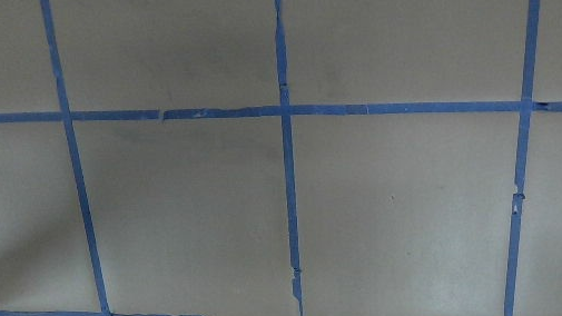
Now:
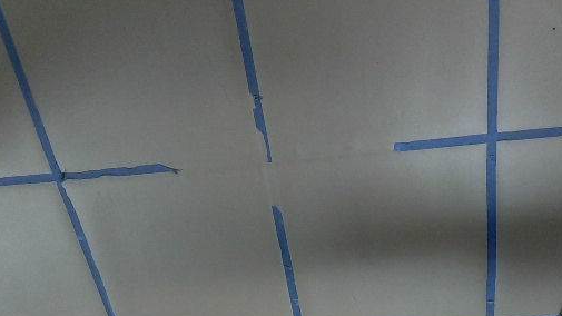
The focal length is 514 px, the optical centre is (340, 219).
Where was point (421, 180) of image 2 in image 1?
out of view
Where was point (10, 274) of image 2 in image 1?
out of view
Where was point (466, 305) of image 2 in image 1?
out of view
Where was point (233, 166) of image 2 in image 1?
out of view
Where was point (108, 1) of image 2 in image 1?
[178, 181]
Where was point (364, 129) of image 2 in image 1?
[390, 307]
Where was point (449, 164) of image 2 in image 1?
out of view
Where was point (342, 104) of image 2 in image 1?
[373, 284]
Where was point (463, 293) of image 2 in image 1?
out of view
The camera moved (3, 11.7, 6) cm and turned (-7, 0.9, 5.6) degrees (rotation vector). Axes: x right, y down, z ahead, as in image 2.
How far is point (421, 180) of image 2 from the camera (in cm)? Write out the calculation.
Match in image 1: out of view, so can't triangulate
Estimated depth ≈ 56.1 cm
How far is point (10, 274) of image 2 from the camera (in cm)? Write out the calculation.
Match in image 1: out of view, so can't triangulate
Estimated depth ≈ 63.6 cm
